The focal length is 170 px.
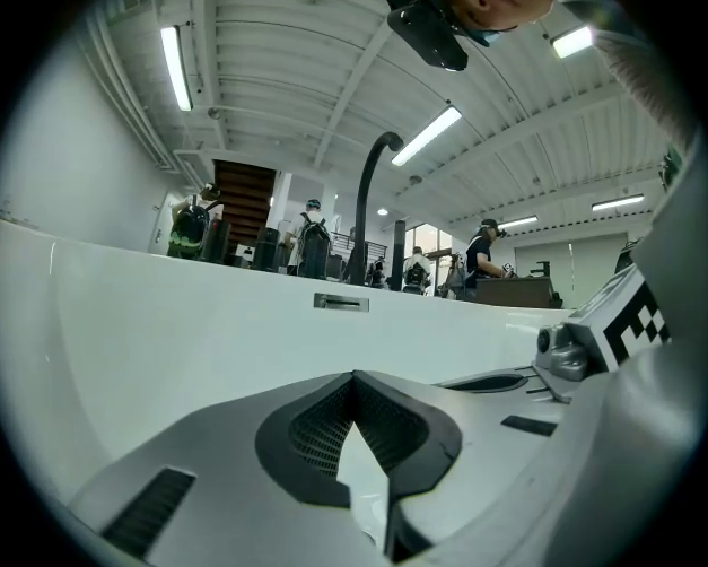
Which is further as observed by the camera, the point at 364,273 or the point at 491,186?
the point at 491,186

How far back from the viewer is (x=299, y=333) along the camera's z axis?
0.895ft

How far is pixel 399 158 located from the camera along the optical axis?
1.991 meters

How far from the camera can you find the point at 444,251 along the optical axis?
4.919 metres

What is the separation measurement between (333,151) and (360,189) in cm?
281.2

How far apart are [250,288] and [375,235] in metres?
5.064

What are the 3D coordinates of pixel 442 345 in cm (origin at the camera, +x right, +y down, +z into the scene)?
(22.9, 16.1, 40.3)

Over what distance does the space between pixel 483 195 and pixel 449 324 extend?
380.7 cm

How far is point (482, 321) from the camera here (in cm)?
49.9

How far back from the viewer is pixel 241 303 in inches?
9.50

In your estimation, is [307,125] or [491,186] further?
[491,186]

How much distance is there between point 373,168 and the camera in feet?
1.083

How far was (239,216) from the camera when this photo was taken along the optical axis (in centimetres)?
337.2

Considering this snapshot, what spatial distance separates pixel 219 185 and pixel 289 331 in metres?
4.053

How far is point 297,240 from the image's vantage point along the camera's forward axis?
69.18 inches

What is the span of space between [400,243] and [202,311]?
0.425 metres

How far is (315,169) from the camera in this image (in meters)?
2.629

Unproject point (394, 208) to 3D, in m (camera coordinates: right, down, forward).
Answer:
(0.892, -1.654, 3.517)

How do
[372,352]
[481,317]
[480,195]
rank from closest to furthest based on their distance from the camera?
[372,352] → [481,317] → [480,195]

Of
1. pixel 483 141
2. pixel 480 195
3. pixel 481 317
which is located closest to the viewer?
pixel 481 317

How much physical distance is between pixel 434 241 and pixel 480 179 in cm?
283.8

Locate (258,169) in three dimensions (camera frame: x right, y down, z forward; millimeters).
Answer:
(-1822, -2145, 2630)

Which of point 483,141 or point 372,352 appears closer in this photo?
point 372,352
